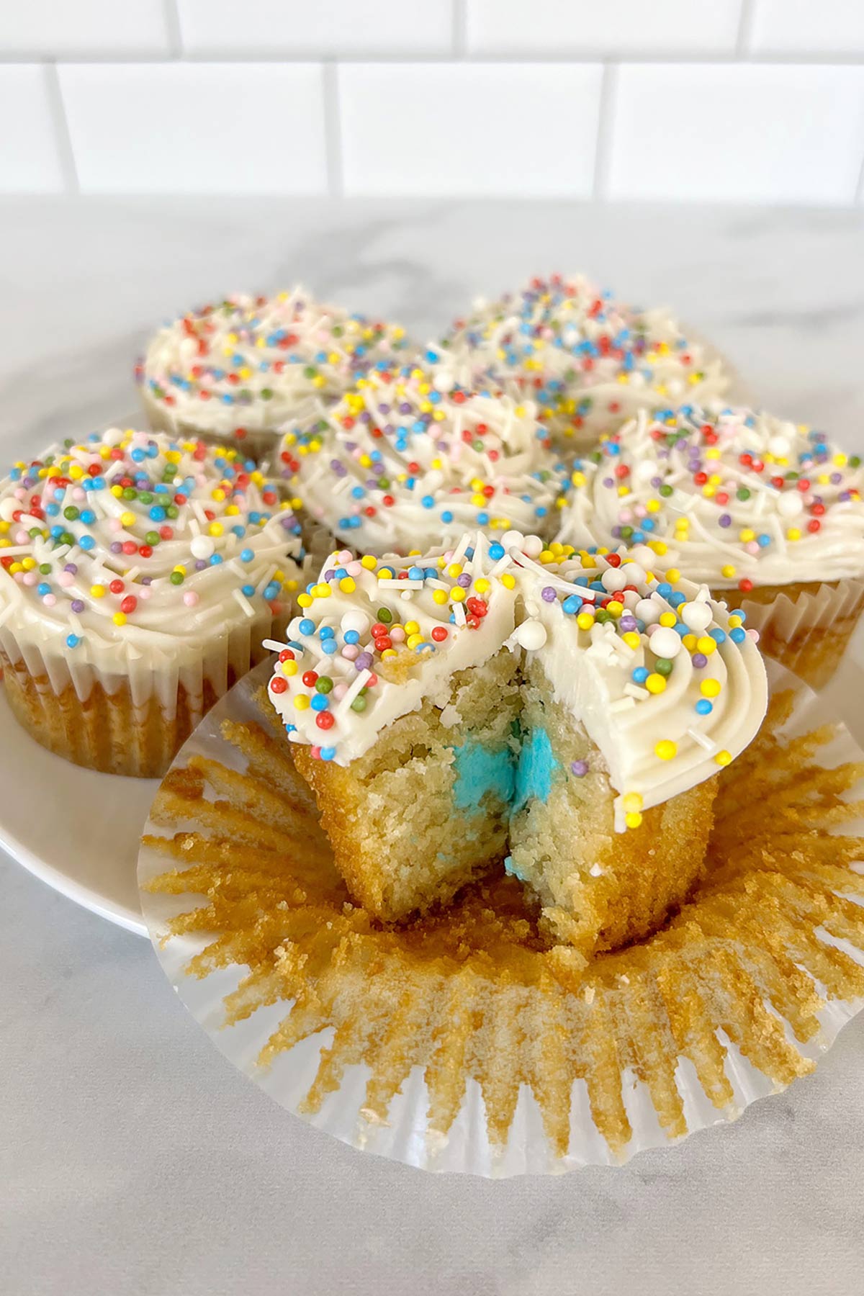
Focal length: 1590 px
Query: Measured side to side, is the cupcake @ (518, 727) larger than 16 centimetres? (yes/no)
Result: no
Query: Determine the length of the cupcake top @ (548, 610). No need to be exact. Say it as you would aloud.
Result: eight centimetres
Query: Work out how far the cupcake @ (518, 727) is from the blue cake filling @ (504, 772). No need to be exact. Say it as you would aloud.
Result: one centimetre
